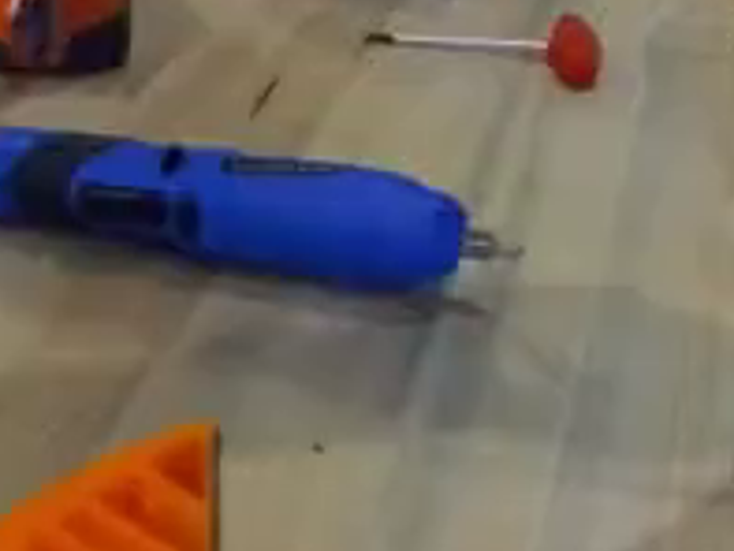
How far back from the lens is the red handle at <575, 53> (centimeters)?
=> 74.4 cm
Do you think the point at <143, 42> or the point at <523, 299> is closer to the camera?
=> the point at <523, 299>
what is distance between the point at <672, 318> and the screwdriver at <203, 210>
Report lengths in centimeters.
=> 19.0 cm
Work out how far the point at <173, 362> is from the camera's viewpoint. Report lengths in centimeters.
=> 48.6 cm
